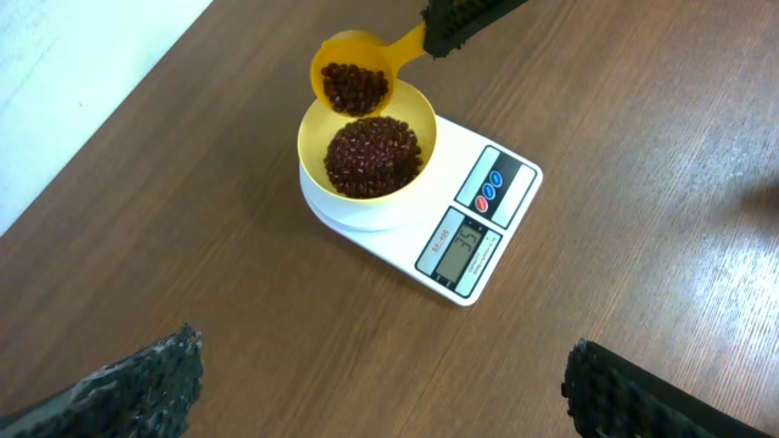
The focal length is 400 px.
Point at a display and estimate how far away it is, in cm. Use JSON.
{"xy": [464, 245], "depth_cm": 35.9}
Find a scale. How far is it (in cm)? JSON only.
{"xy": [440, 232], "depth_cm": 36.1}
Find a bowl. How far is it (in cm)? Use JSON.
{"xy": [409, 108], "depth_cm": 35.8}
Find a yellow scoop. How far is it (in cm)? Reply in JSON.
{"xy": [356, 48], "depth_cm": 28.2}
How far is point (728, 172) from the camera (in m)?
0.371
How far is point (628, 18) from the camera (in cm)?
43.8
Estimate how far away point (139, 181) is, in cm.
44.5
